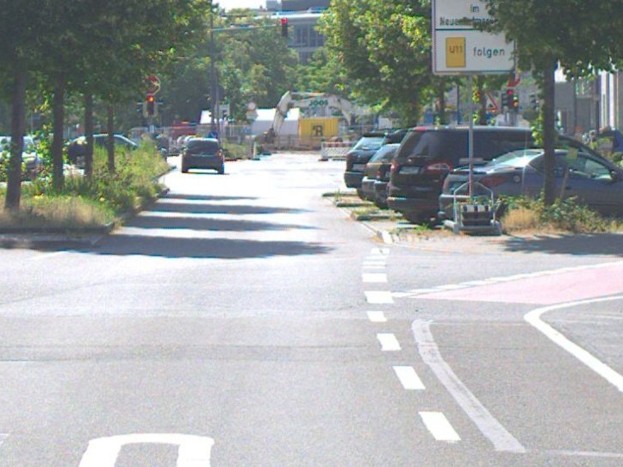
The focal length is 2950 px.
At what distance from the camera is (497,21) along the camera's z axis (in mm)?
43527

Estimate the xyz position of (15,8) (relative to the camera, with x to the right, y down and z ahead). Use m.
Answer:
(-4.34, -3.29, 43.11)

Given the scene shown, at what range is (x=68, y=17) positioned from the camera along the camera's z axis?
4267 cm

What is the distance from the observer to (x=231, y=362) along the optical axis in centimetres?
1930

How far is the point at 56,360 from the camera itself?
1948 centimetres

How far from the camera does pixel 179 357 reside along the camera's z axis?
64.4 ft

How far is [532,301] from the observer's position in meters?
26.6

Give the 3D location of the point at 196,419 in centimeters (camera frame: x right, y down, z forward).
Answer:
(-60, 96, 1544)

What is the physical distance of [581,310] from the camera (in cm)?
2567

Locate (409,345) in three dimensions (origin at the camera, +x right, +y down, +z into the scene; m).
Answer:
(0.68, 0.77, 20.54)

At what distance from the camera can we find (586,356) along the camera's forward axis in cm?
2000

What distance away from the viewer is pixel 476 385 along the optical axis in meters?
17.8
